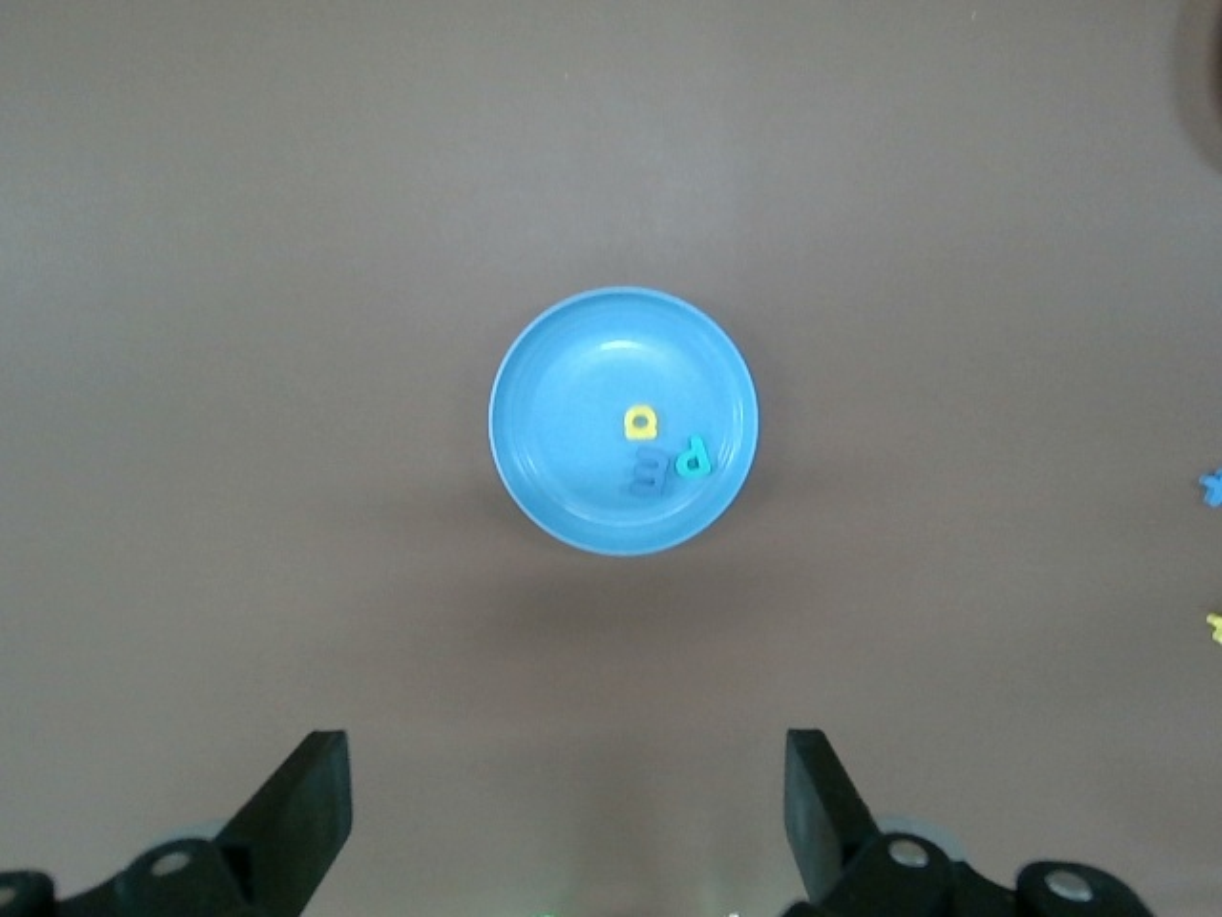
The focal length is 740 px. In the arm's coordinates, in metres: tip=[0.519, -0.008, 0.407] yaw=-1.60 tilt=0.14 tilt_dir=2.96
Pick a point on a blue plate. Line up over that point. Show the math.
Blue plate: at (621, 411)
Going straight down, the gripper lands at: (614, 426)
Offset right in the image ≈ 0.006 m
Offset up in the image ≈ 0.011 m
Image right, in the arm's axes = (cos(yaw), sin(yaw)) = (cos(-1.60), sin(-1.60)) = (-0.029, -1.000)
Image up, in the arm's axes = (-sin(yaw), cos(yaw)) = (1.000, -0.029)
Move = offset right × image right + offset up × image up = 0.006 × (-0.029, -1.000) + 0.011 × (1.000, -0.029) = (0.011, -0.006) m
New position = tip + move = (0.519, -0.008) + (0.011, -0.006) = (0.530, -0.014) m
Distance to move = √(0.011² + (-0.006)²) = 0.013 m
Already lined up (within 0.02 m)? 0.013 < 0.02, so yes
